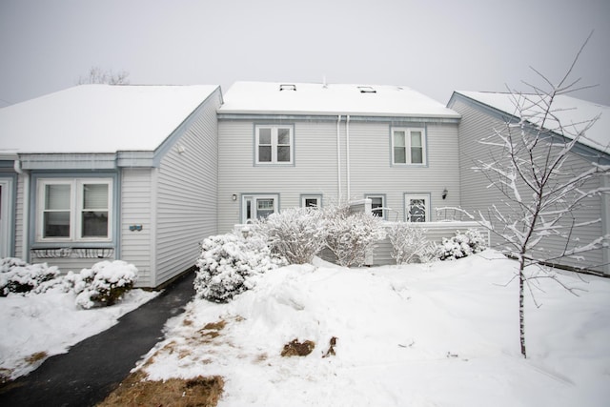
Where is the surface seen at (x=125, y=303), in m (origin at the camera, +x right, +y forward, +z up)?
(-3.80, 5.74, -2.12)

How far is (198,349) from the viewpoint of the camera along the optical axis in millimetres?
3740

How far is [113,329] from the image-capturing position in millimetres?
4637

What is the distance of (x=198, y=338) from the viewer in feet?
13.4

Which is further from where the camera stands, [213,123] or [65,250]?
[213,123]

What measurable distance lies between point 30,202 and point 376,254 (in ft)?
29.6

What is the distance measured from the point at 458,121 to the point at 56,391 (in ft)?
49.2

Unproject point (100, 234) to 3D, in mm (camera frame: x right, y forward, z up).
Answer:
(-5041, 6688, -752)

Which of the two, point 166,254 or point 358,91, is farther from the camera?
point 358,91

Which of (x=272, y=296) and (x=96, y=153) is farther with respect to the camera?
(x=96, y=153)

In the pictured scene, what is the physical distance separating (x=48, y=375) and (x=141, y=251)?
3526 millimetres

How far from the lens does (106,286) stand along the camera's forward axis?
536 centimetres

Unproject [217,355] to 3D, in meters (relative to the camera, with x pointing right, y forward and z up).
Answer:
(-1.15, 3.58, -2.00)

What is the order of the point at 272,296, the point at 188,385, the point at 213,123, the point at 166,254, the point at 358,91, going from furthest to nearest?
the point at 358,91 → the point at 213,123 → the point at 166,254 → the point at 272,296 → the point at 188,385

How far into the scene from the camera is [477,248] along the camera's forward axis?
7941mm

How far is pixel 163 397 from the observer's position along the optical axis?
2.77 meters

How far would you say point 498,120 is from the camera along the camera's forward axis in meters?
10.5

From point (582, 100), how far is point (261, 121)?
1497 cm

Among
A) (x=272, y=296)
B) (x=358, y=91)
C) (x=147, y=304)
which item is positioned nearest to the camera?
(x=272, y=296)

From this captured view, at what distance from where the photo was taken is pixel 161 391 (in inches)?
113

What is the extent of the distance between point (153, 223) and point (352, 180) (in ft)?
26.5

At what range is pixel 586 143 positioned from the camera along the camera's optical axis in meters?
7.46

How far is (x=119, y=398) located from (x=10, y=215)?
22.1 feet
